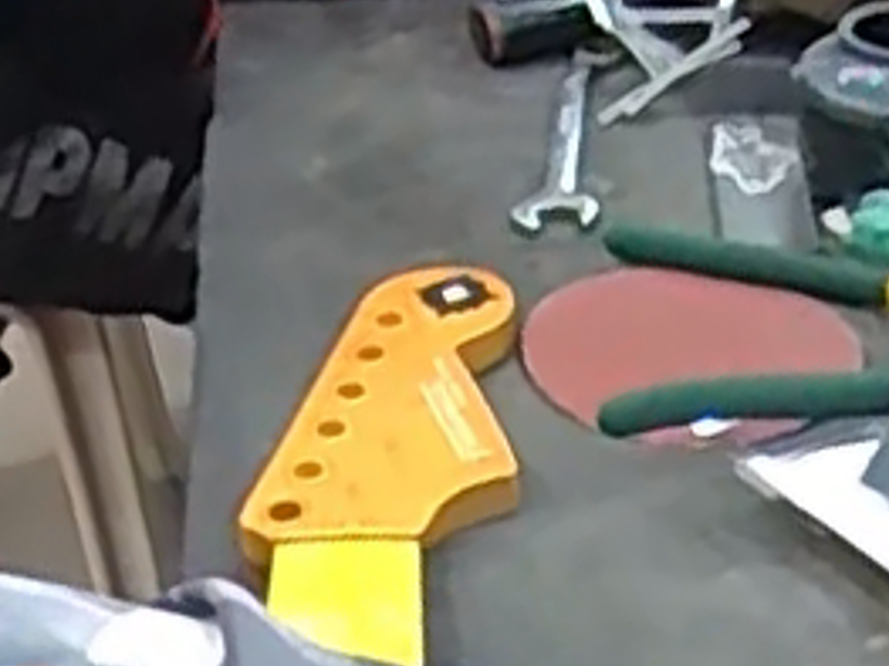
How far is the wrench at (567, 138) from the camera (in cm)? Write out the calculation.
Edge pixels: (592, 56), (523, 237)
Physical size across the line of sight ≈ 8.4 cm
Size in pixels = √((592 - 523)² + (237 - 56)²) = 194 px
Focal length ≈ 1930 px
Depth = focal length · physical size / size in pixels = 1930 · 8.4 / 194 = 83.6 cm
